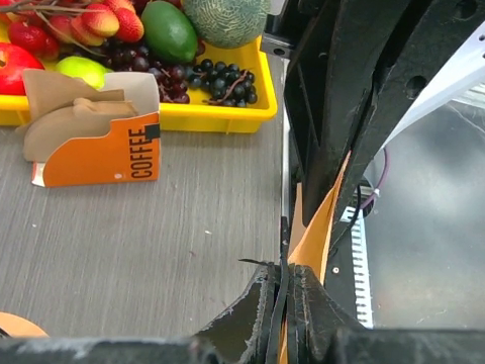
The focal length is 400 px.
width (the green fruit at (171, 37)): 0.064 m
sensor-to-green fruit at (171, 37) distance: 0.510 m
